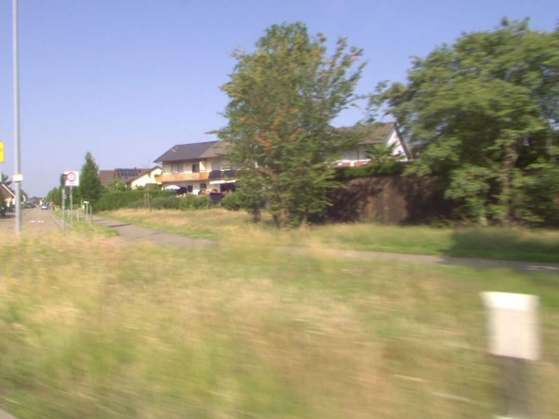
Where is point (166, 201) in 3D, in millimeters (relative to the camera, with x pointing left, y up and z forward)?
(12763, 849, 50384)

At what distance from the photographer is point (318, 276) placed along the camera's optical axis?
25.8ft

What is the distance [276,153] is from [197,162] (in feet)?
146

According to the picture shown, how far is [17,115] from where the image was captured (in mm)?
12696

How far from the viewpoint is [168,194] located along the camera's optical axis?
54.9m

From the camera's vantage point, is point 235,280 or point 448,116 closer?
point 235,280

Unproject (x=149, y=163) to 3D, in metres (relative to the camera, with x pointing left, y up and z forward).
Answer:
(13.26, 4.54, 45.20)

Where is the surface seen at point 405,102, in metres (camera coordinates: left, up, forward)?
(-4.96, 4.09, 18.91)

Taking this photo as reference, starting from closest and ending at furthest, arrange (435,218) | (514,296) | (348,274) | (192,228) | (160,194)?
(514,296) < (348,274) < (435,218) < (192,228) < (160,194)

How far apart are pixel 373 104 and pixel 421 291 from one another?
44.0 feet

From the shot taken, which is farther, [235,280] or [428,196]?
[428,196]

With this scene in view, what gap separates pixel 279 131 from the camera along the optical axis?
19624 mm

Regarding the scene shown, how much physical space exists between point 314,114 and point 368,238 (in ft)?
20.2

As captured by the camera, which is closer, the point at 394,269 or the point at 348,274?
the point at 348,274

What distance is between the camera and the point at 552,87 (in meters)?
15.8

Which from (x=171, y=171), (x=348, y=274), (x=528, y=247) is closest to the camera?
(x=348, y=274)

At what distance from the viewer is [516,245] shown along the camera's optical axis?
12.5 meters

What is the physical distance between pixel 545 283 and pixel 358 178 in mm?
15942

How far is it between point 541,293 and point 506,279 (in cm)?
54

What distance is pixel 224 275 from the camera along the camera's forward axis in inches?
309

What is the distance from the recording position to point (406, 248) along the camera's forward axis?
44.8ft

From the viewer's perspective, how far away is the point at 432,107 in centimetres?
1540

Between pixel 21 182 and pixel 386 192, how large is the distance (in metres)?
15.7
